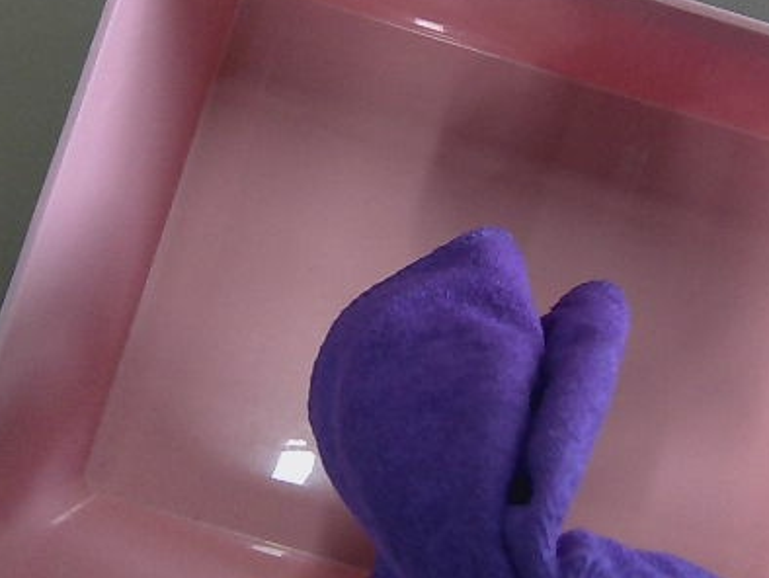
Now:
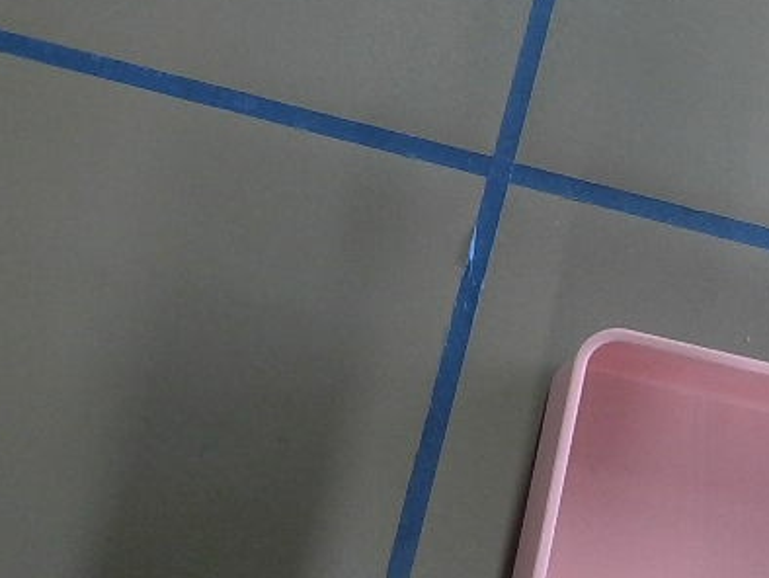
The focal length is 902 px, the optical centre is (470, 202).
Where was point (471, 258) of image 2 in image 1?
out of view
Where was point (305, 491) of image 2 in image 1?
out of view
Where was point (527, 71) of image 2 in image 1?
out of view
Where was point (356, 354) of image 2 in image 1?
out of view
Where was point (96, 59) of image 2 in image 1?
out of view
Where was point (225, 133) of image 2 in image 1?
out of view
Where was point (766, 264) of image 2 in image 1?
out of view
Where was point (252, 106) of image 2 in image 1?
out of view
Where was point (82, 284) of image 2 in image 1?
out of view
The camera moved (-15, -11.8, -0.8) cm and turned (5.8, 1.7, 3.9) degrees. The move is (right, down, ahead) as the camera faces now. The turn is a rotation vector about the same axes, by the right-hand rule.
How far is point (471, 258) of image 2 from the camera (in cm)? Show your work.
Match in image 1: out of view, so can't triangulate
Depth ≈ 40.2 cm
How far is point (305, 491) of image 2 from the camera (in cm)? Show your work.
Match in image 1: out of view, so can't triangulate
Depth ≈ 38.0 cm
